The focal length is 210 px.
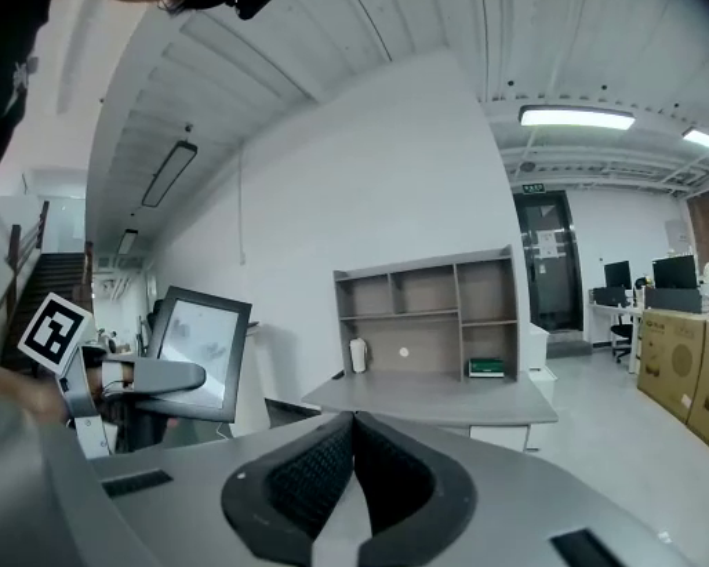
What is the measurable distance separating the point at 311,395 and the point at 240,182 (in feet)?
6.484

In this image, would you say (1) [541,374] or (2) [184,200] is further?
(2) [184,200]

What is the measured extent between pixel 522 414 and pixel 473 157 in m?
1.218

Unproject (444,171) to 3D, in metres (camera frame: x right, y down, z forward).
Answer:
(0.491, -0.622, 1.043)

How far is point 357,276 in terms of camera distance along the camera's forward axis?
3.640 feet

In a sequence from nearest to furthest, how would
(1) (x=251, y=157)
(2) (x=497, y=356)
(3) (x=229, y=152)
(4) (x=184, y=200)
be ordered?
(2) (x=497, y=356)
(1) (x=251, y=157)
(3) (x=229, y=152)
(4) (x=184, y=200)

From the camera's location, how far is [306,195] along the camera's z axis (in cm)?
143.2

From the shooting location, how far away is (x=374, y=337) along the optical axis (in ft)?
3.862

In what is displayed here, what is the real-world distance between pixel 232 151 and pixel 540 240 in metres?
4.501

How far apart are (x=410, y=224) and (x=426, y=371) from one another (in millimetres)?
814

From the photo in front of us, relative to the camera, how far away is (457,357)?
971mm

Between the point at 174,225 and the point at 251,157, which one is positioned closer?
the point at 251,157

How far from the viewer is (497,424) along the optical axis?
516mm

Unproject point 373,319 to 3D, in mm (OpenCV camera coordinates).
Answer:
(108, 206, 1183)

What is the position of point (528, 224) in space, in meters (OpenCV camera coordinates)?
(2.890, -1.063, 2.870)

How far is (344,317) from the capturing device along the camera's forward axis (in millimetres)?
1136

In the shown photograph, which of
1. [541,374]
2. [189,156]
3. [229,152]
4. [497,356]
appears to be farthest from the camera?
[229,152]

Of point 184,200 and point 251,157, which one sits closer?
point 251,157

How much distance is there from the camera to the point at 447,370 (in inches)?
38.88

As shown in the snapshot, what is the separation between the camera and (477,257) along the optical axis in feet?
2.917

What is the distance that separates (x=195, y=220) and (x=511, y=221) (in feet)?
10.171

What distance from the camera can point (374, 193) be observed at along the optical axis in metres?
1.215

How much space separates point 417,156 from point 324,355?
136.3cm
